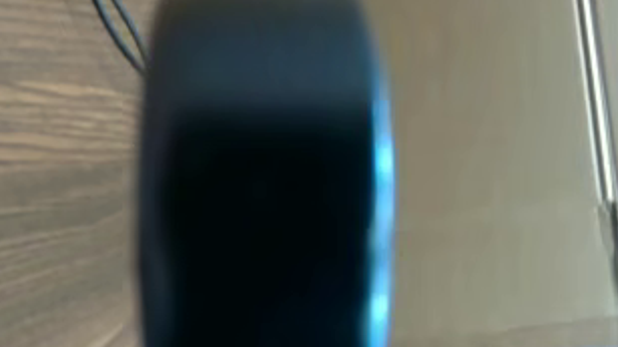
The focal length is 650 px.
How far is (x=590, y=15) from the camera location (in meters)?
0.945

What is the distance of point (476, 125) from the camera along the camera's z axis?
98.1cm

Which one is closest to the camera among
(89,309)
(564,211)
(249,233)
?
(249,233)

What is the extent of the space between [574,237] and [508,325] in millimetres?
163

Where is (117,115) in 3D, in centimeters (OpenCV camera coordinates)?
(-14.2, -4.3, 47.3)

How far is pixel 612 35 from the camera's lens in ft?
3.092

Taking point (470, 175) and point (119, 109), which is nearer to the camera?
point (119, 109)

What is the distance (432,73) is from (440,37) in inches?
2.06

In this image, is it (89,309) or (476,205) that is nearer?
(89,309)

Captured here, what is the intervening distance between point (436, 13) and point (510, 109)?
0.576 feet

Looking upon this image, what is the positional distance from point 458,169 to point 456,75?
0.452 ft

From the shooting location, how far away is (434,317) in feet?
3.346

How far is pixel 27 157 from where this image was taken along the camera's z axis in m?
0.359

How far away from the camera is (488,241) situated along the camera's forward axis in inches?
39.20

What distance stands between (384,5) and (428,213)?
1.040ft

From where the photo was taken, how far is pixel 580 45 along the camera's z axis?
0.950 meters

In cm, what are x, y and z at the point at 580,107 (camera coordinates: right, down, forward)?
(37.9, -9.2, 95.7)

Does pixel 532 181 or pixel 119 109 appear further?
pixel 532 181

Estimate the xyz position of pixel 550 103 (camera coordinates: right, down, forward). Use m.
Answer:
(0.340, -0.098, 0.964)

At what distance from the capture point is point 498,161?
0.981 metres

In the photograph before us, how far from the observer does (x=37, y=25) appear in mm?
391

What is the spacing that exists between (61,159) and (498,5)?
2.441 ft

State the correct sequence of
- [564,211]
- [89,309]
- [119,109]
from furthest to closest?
[564,211] → [119,109] → [89,309]
